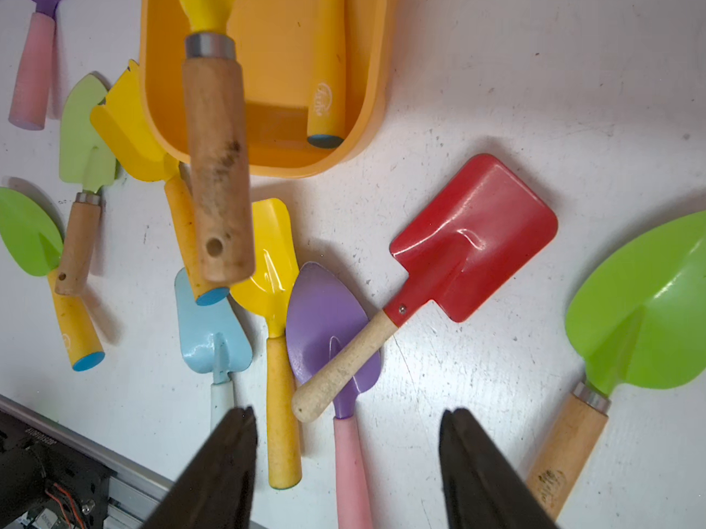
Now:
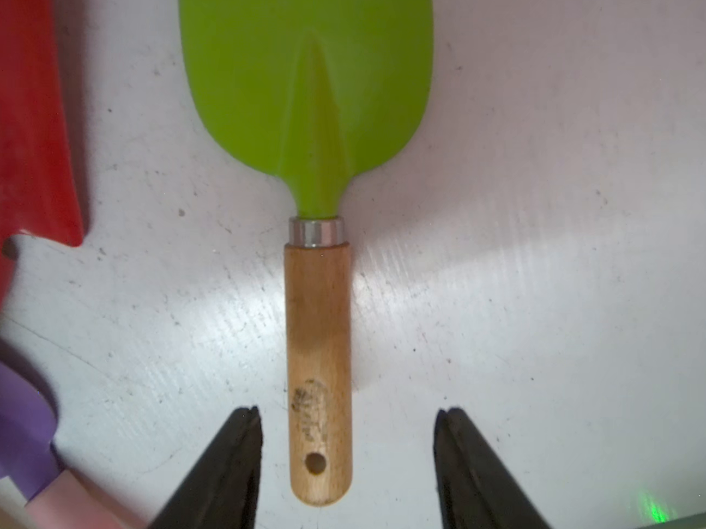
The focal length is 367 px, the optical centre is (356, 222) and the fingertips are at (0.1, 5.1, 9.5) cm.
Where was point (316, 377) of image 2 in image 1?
[564, 472]
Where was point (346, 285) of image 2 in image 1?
[599, 436]
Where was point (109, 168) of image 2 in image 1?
[494, 299]
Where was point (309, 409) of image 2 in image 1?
[551, 485]
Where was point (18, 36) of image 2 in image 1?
[507, 237]
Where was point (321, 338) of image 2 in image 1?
[577, 455]
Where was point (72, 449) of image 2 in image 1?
[363, 405]
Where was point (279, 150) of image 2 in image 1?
[592, 345]
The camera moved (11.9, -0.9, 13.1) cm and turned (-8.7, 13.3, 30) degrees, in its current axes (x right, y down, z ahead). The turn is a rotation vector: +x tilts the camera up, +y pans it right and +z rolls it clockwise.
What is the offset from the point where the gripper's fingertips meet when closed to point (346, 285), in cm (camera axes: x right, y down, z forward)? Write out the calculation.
Match in image 1: (599, 436)
Lens distortion: small
Corrected for the turn = (599, 436) rotated by (8.7, -13.3, -30) degrees = (533, 245)
Parallax in x = 533 - 346 = 187 px
Pixels from centre = 533 - 356 = 177 px
Depth = (focal length · move right - pixels from centre · move ahead) / parallax = (367 · 11.9 - 177 · 13.1) / 187 = (4367.3 - 2318.7) / 187 = 2048.6 / 187 = 11.0 cm
Right of the camera = (x - centre x) · depth / focal length = (346 - 356) · 11.0 / 367 = -0.3 cm
Down from the camera = (y - centre y) · depth / focal length = (285 - 222) · 11.0 / 367 = 1.9 cm
Offset = (right, down, depth) - fingertips = (-0.3, 1.9, 11.0) - (0.1, 5.1, 9.5) = (-0.4, -3.2, 1.5) cm
Between the fingers? no
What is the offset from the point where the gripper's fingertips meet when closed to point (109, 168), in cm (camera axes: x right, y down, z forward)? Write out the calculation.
Match in image 1: (494, 299)
Lens distortion: small
Corrected for the turn = (494, 299) rotated by (8.7, -13.3, -30) degrees = (410, 189)
Parallax in x = 410 - 109 = 301 px
Pixels from centre = 410 - 356 = 54 px
Depth = (focal length · move right - pixels from centre · move ahead) / parallax = (367 · 11.9 - 54 · 13.1) / 301 = (4367.3 - 707.4) / 301 = 3659.9 / 301 = 12.2 cm
Right of the camera = (x - centre x) · depth / focal length = (109 - 356) · 12.2 / 367 = -8.2 cm
Down from the camera = (y - centre y) · depth / focal length = (168 - 222) · 12.2 / 367 = -1.8 cm
Offset = (right, down, depth) - fingertips = (-8.2, -1.8, 12.2) - (0.1, 5.1, 9.5) = (-8.3, -6.9, 2.7) cm
Between the fingers? no
